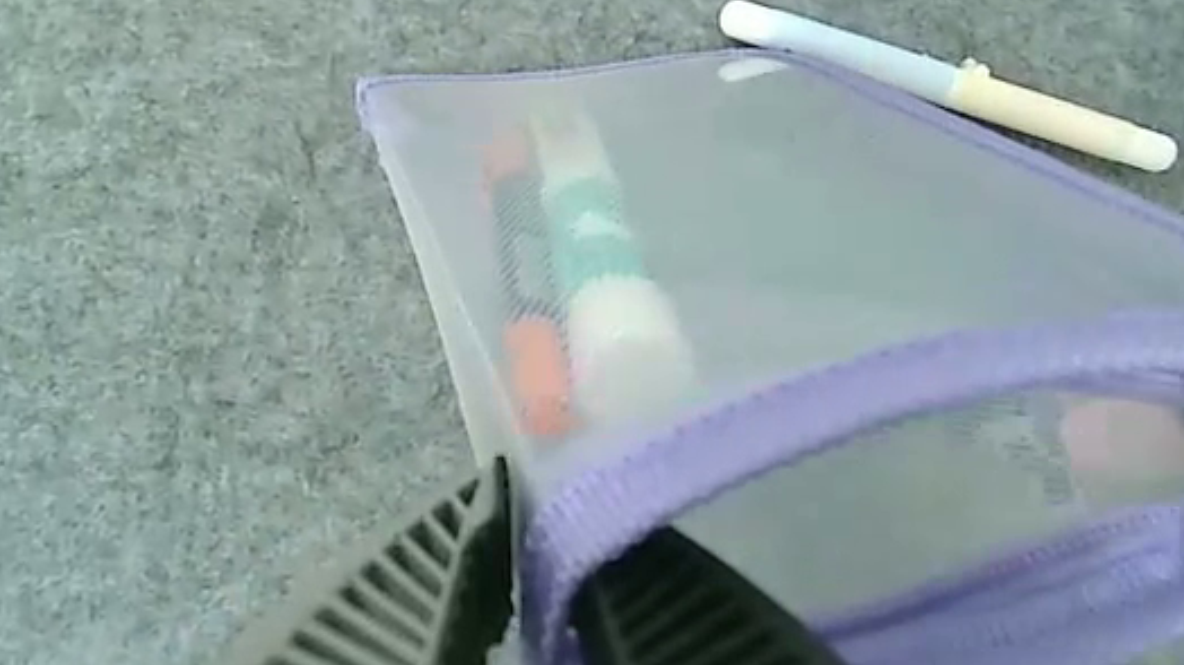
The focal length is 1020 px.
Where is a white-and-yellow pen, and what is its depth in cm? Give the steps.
Position in the image: (952, 84)
Endpoints: (721, 7), (1175, 154)
Span in pixels = sqrt((1175 - 721)^2 + (154 - 7)^2) = 477 px
True span: about 14.2 cm
Distance from the camera = focal length * true span / span in pixels = 1020 * 14.2 / 477 = 30.4 cm
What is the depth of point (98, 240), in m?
0.279
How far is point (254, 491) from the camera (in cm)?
27.4
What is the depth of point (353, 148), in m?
0.290
